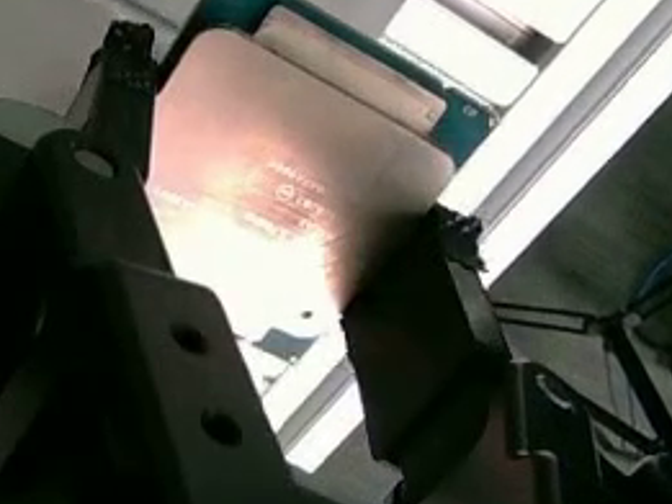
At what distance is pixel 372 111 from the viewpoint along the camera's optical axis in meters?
0.139

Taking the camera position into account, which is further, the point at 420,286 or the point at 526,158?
the point at 526,158

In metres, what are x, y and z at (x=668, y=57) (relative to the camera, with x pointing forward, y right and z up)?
(0.299, 0.091, 0.054)

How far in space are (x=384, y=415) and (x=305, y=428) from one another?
0.229 meters

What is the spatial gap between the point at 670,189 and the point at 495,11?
1.145m

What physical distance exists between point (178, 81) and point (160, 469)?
73 mm

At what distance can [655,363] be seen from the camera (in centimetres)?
145.2

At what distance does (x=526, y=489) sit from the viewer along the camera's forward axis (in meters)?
0.100

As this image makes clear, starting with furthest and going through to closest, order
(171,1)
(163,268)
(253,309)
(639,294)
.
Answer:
(639,294), (171,1), (253,309), (163,268)

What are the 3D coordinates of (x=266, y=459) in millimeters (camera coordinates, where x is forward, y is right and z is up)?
(78, -5, -16)

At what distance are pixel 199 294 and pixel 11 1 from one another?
196 mm

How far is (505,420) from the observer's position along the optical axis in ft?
0.378

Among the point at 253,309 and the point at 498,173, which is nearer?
the point at 253,309

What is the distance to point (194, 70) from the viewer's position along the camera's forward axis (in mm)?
132

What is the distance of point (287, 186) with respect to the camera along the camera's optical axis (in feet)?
0.471

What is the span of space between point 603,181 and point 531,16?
3.604 ft

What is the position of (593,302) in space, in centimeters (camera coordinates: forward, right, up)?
(145.8, 34.7, -6.9)

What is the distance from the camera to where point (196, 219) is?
145 millimetres

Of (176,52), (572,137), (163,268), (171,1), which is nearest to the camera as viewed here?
(163,268)

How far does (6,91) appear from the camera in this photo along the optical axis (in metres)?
0.274

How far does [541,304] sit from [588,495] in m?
1.375

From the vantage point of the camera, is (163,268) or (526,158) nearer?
(163,268)

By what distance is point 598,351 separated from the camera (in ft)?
4.558
